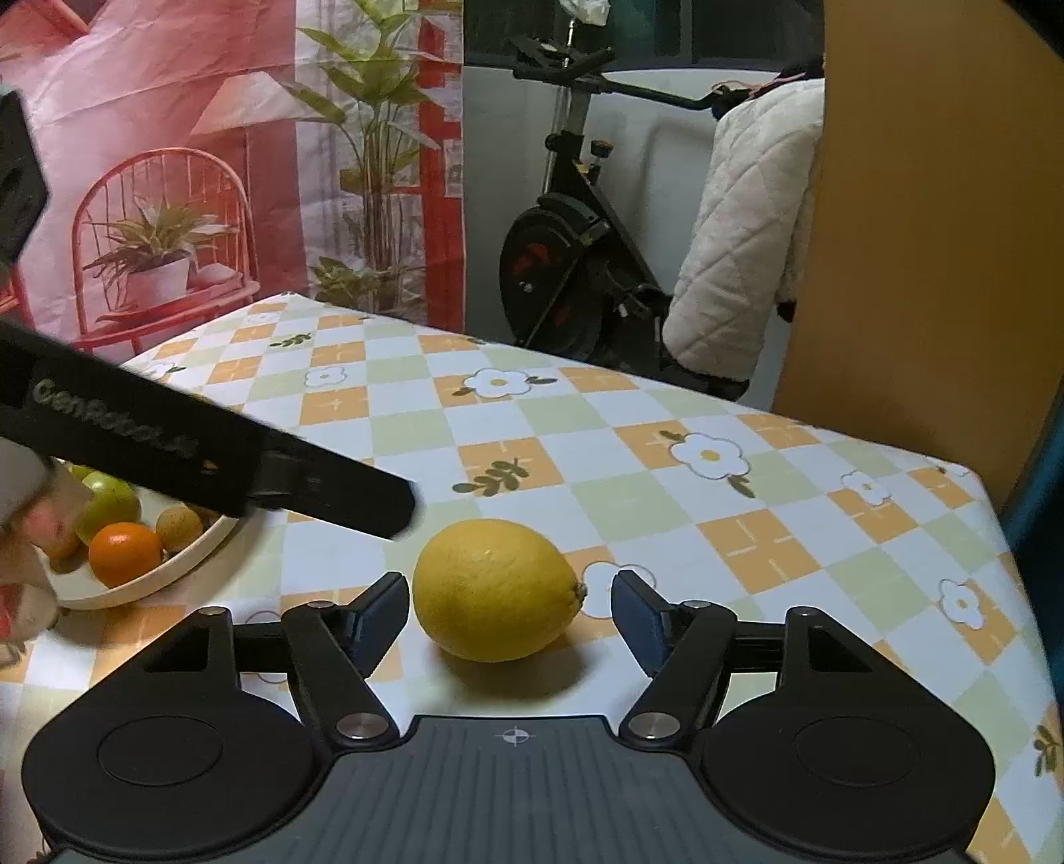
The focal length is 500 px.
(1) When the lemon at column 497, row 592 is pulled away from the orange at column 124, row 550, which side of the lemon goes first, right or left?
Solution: right
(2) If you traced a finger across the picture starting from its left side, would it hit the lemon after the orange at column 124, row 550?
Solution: yes
